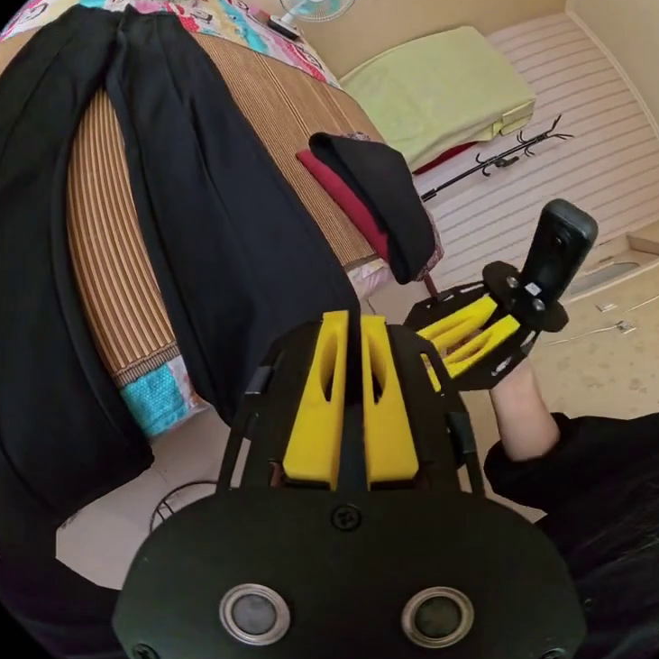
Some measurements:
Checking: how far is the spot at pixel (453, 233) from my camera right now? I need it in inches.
around 72.8 in
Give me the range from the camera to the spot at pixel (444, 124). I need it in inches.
around 46.7 in
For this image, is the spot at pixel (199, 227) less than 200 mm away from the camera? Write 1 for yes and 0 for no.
0
